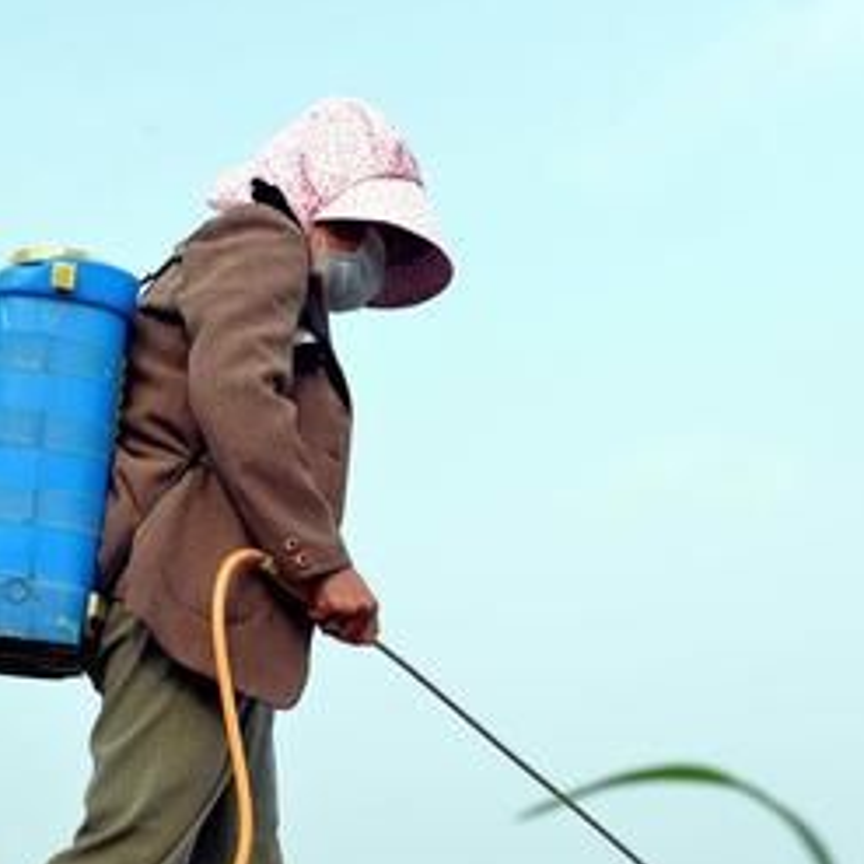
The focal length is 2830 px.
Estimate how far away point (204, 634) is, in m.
3.93
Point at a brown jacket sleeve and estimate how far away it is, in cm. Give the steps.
Location: (257, 383)
Opposite edges: (225, 215), (292, 578)
Size in the image = √((292 - 225)² + (578 - 215)²) = 369 px
True size ≈ 51.2 cm
Distance from the camera = focal length · true size / size in the image = 2830 · 51.2 / 369 = 392.7 cm
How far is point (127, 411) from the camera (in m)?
4.06
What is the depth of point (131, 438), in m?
4.05
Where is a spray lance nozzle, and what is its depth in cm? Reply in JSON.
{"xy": [610, 837], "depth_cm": 466.5}
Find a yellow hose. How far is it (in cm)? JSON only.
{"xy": [236, 785], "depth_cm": 398.4}
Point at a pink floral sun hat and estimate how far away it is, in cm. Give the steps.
Location: (351, 190)
Opposite edges: (278, 134), (452, 267)
Size in the image = √((452 - 278)² + (267 - 134)²) = 219 px
True size ≈ 32.3 cm
Distance from the camera = focal length · true size / size in the image = 2830 · 32.3 / 219 = 417.4 cm
